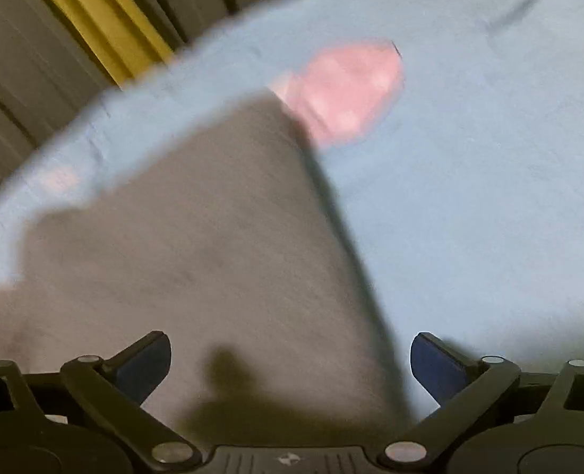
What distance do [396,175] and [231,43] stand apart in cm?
42.0

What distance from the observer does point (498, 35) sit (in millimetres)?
266

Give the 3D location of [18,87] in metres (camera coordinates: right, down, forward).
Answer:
(-0.998, -0.548, 1.104)

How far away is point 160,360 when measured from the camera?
118mm

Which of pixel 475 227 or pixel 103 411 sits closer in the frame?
pixel 103 411

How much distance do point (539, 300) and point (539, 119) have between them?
0.404 ft

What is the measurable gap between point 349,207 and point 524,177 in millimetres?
106

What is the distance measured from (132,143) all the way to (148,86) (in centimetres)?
17.6

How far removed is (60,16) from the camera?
0.98 m

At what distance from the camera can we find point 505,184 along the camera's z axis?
193 millimetres

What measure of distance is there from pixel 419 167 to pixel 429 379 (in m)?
0.15

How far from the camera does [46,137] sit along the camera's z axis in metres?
1.29

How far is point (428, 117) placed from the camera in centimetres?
24.9

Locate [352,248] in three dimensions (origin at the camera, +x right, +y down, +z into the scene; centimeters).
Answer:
(3.4, 0.6, 21.7)

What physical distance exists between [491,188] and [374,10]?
0.30 meters

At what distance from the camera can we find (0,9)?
0.88 metres

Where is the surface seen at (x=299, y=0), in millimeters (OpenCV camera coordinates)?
(12, -361, 523)

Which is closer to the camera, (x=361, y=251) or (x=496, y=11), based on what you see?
(x=361, y=251)

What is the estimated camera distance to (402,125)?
25.6 cm

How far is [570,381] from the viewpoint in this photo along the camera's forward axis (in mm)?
69

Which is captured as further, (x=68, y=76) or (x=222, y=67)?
(x=68, y=76)

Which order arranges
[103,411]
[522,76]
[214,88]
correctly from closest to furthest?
[103,411], [522,76], [214,88]

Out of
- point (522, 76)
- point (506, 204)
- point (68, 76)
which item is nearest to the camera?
point (506, 204)
